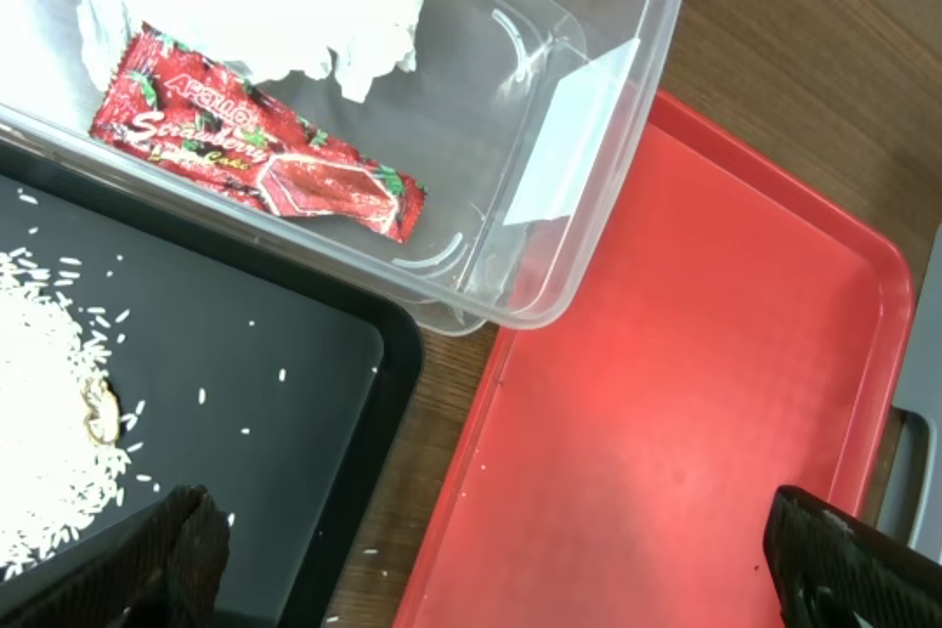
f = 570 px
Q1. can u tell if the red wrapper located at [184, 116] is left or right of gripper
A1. It's left for the red wrapper located at [184, 116].

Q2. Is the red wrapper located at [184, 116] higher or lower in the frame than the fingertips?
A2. In the frame, the red wrapper located at [184, 116] appears higher than the fingertips.

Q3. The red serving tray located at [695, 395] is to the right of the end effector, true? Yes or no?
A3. Yes.

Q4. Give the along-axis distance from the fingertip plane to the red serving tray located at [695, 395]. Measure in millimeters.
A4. 223 mm forward.

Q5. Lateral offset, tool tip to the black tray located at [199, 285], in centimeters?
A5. Just about 13 cm to the left.

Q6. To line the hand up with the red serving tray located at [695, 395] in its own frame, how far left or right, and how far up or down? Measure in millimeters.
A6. Move 124 mm to the right and 127 mm down.

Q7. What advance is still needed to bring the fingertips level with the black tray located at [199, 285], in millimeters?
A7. Around 158 mm to go.

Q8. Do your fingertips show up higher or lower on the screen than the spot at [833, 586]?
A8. The fingertips are higher in the 2D image.

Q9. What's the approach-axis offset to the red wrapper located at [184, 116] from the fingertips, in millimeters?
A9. 178 mm ahead.

